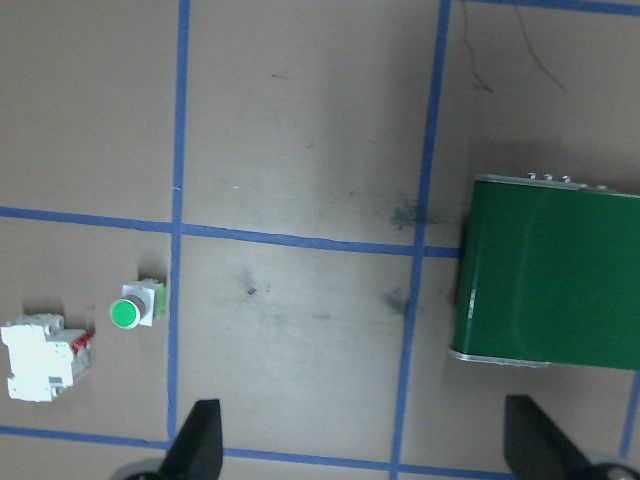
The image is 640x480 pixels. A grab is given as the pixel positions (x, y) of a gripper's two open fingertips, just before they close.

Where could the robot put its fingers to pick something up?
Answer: [[108, 305], [171, 302]]

